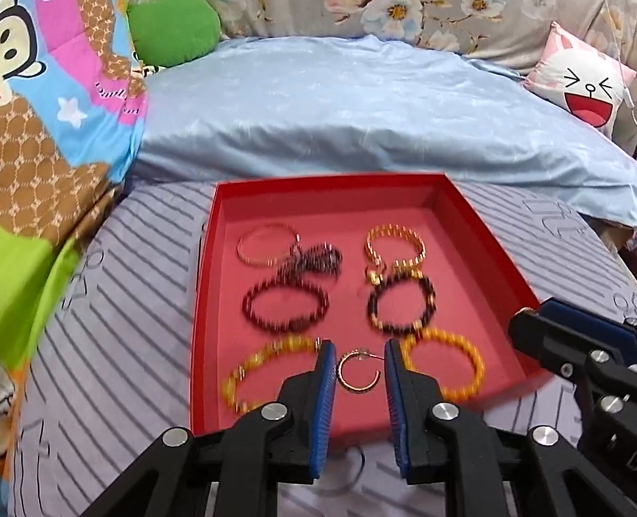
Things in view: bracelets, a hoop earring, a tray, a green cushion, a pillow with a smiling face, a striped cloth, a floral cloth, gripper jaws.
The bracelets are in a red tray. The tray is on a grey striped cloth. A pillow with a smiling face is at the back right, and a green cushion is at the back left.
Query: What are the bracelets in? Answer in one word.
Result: Tray
Query: Judging from the image, how far is the cartoon cushion near (586, 87) from the green cushion near (173, 28) (centimeters)?
Result: 135.1
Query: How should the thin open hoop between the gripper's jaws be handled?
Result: Grip it gently so that the thin hoop doesn't bend.
Query: As seen in the photo, which lies farther from the camera: the cartoon cushion near (586, 87) or the point near (359, 119)?
Result: cartoon cushion
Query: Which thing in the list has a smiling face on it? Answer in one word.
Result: Pillow
Query: Answer this for the image: the green cushion near (173, 28) closer to the camera than the red tray near (208, 322)? Yes or no?
Result: no
Query: What distance separates the spot at (526, 50) from the camera (centimeters)?
Result: 89.6
